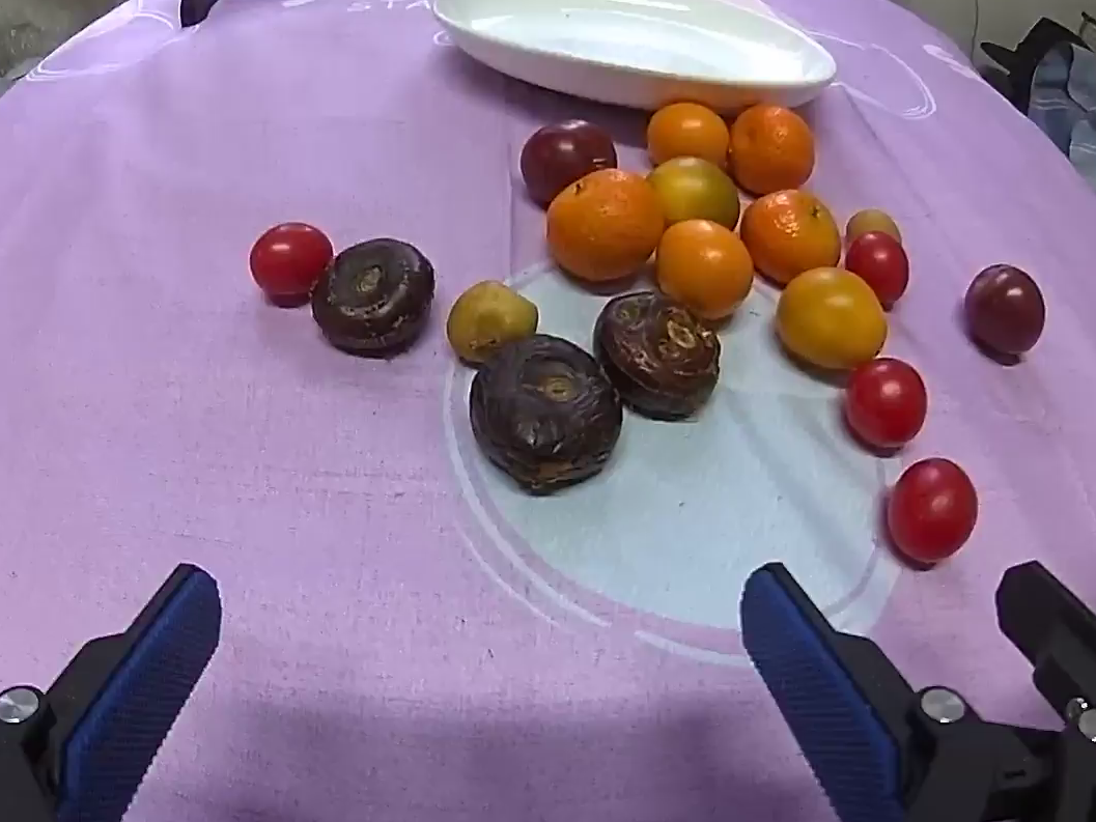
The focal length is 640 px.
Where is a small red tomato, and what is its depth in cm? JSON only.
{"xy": [934, 500], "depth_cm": 14.9}
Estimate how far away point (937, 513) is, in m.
0.15
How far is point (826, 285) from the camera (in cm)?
19.4
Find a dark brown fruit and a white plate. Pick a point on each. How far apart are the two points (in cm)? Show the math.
Dark brown fruit: pixel (542, 401), depth ≈ 17.3 cm
White plate: pixel (594, 36), depth ≈ 39.1 cm
Difference across the image ≈ 26.0 cm
Depth difference = 39.1 - 17.3 = 21.8 cm
Total distance = √(difference across the image² + depth difference²) = √(26.0² + 21.8²) = 33.9 cm
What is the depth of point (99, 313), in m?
0.22
